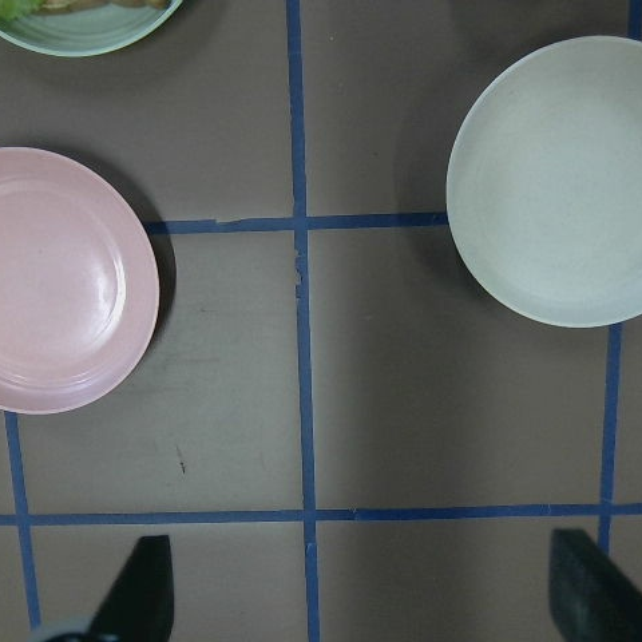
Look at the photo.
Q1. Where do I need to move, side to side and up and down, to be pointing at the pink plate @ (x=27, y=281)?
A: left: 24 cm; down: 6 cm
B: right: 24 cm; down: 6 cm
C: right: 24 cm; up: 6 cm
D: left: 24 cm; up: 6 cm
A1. D

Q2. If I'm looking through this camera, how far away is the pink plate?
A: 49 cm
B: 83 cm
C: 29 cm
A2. A

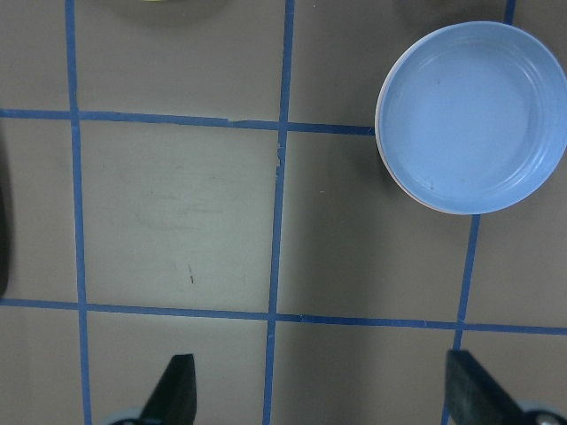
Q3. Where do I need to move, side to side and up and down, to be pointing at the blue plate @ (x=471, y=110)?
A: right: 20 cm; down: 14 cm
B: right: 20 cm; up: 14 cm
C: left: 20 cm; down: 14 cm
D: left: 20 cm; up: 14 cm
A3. B

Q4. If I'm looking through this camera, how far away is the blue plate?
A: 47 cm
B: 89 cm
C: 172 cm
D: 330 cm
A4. A

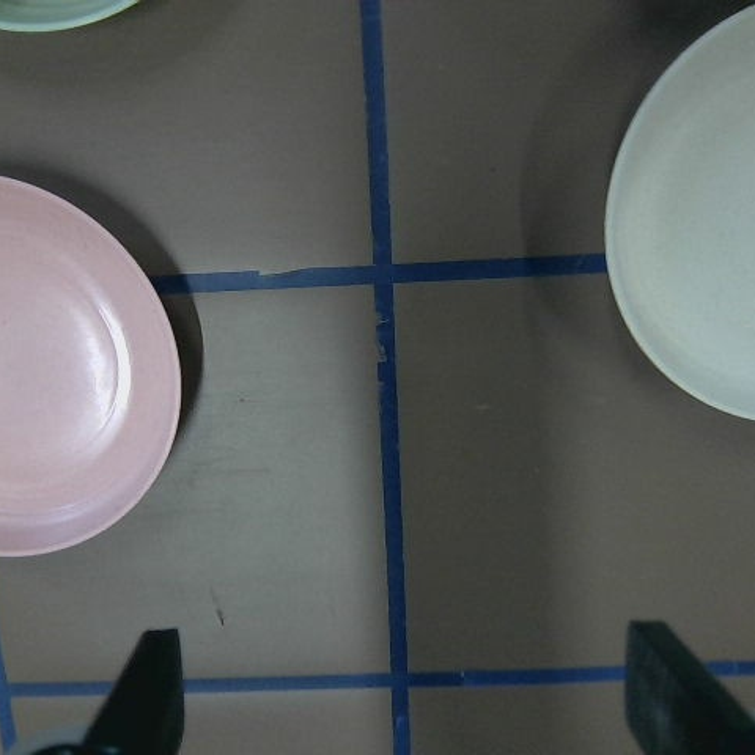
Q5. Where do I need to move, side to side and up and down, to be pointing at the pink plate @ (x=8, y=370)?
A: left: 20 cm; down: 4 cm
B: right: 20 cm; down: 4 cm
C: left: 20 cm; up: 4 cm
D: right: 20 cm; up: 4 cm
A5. C

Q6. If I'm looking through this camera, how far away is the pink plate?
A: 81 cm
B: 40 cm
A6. B

